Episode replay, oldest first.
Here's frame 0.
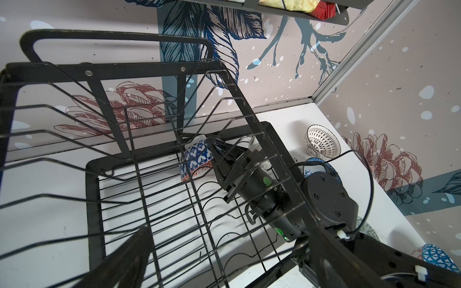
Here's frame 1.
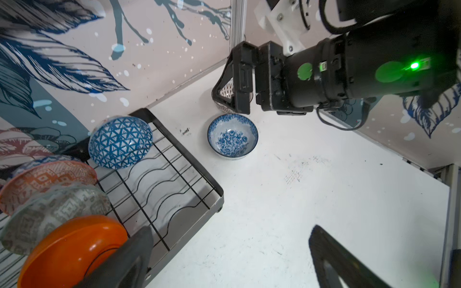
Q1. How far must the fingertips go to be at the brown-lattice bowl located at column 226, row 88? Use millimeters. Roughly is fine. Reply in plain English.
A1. The gap between the jaw tips and the brown-lattice bowl located at column 226, row 88 is about 168 mm.

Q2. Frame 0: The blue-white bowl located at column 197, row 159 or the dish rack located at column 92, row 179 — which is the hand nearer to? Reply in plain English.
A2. Out of the blue-white bowl located at column 197, row 159 and the dish rack located at column 92, row 179, the TCP is closer to the blue-white bowl.

